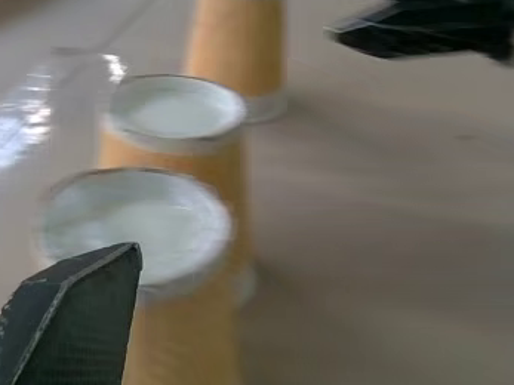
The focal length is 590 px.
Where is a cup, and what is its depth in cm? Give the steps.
Pixel: (236, 37)
Opposite edges: (188, 43), (283, 43)
Apparent span = 283 − 188 = 95 px
Actual span ≈ 5.8 cm
Depth = focal length × actual span / apparent span = 590 × 5.8 / 95 = 36.0 cm
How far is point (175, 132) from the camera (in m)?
0.208
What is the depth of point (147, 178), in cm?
17.9
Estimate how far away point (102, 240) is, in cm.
15.6
